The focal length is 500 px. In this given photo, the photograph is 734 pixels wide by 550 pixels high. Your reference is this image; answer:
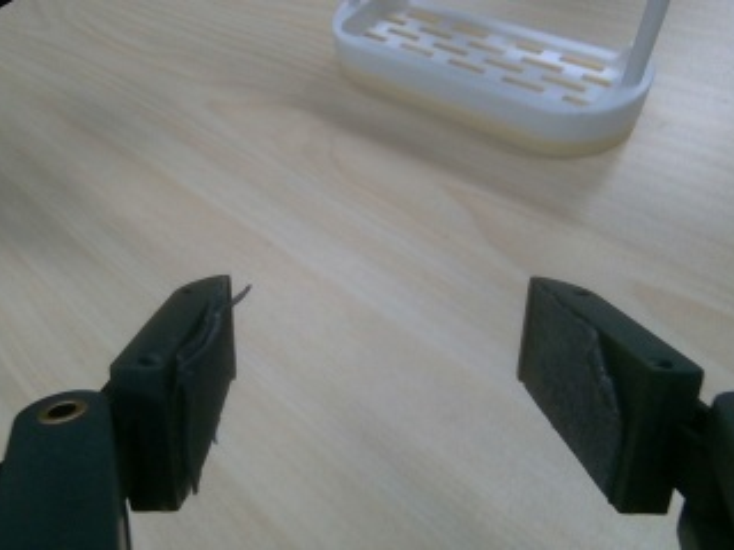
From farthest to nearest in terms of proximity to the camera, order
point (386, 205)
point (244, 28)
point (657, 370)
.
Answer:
point (244, 28) → point (386, 205) → point (657, 370)

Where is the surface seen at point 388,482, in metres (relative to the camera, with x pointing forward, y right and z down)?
(0.163, 0.007, 0.068)

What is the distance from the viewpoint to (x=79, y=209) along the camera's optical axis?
255 millimetres

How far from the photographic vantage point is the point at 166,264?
226 mm

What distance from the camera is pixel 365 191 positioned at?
236 millimetres

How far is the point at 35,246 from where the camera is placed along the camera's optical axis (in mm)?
245

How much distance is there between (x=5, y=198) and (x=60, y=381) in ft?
0.45

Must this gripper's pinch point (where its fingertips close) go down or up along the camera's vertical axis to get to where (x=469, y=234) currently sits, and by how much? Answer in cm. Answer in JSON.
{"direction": "up", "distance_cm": 2.3}

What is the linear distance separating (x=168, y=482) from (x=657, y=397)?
0.221 ft

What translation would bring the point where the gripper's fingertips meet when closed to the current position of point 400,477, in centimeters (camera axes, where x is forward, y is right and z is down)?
(5.1, 1.0, 6.0)

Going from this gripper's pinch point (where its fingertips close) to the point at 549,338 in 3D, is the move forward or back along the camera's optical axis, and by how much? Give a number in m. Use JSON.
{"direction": "back", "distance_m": 0.020}

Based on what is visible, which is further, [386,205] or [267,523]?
[386,205]

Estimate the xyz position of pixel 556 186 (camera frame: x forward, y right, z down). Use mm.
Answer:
(224, 82, -39)

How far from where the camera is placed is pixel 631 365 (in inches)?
2.89

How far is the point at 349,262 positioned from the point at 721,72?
20.4cm

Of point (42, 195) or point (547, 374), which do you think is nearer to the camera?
point (547, 374)

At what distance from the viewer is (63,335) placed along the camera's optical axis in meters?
0.21

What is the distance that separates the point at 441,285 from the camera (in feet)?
0.66

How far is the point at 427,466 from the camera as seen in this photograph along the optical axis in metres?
0.17

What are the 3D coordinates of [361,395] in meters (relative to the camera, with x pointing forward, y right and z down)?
(0.181, -0.002, 0.044)

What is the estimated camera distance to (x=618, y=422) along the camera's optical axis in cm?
7.5

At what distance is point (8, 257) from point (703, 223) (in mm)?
319

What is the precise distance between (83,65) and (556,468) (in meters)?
0.38

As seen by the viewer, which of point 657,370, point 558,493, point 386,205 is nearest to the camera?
point 657,370

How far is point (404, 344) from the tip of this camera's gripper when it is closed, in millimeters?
81

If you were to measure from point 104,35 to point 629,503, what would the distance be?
42.1 centimetres

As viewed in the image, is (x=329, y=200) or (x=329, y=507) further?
(x=329, y=200)
